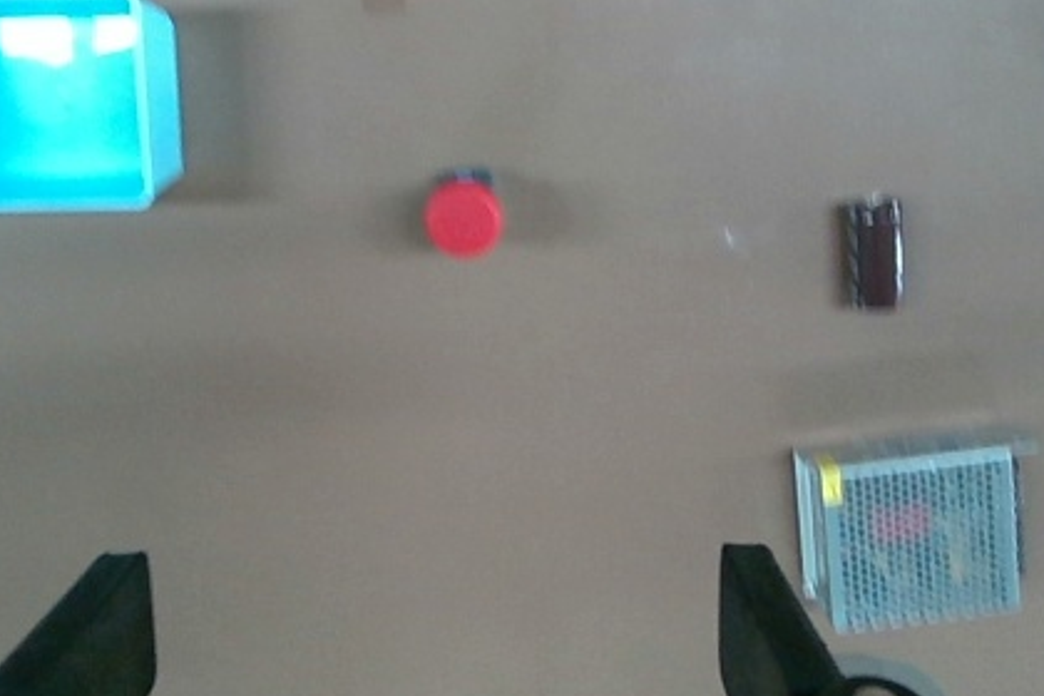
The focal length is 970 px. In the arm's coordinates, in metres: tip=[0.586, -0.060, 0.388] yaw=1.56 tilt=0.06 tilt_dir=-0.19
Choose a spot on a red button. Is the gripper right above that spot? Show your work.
Red button: at (463, 219)
Going straight down, the gripper lands at: (489, 234)
Error right in the picture ≈ -0.013 m
Error up in the picture ≈ 0.008 m
Picture right, in the arm's axes = (cos(yaw), sin(yaw)) = (cos(1.56), sin(1.56)) = (0.011, 1.000)
Picture up, in the arm's axes = (-sin(yaw), cos(yaw)) = (-1.000, 0.011)
Move = error right · picture right + error up · picture up = -0.013 · (0.011, 1.000) + 0.008 · (-1.000, 0.011) = (-0.008, -0.013) m
Target = tip + move = (0.586, -0.060) + (-0.008, -0.013) = (0.578, -0.073) m
Distance to move = √((-0.008)² + (-0.013)²) = 0.015 m
Lined up (within 0.02 m)? 0.015 < 0.02, so yes
